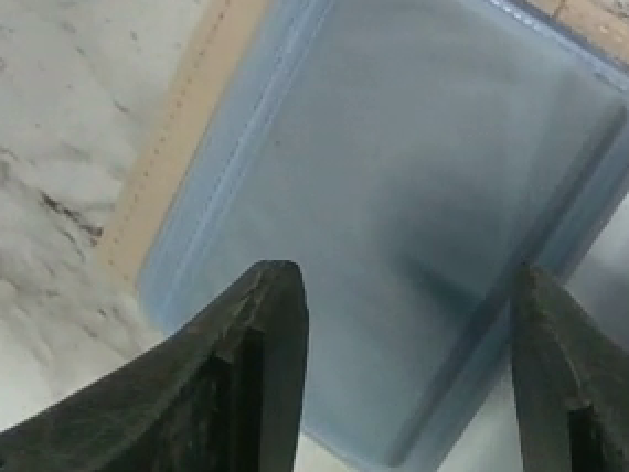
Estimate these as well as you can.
which is nearer, pixel (250,294) or pixel (210,210)
a) pixel (250,294)
b) pixel (210,210)
a) pixel (250,294)
Calculate the distance from pixel (212,367) to pixel (356,382).
a) 10.3 cm
b) 32.5 cm
c) 15.1 cm
d) 22.2 cm
a) 10.3 cm
Give me the range from the camera to pixel (54,78).
a) 9.9 cm
b) 21.2 cm
b) 21.2 cm
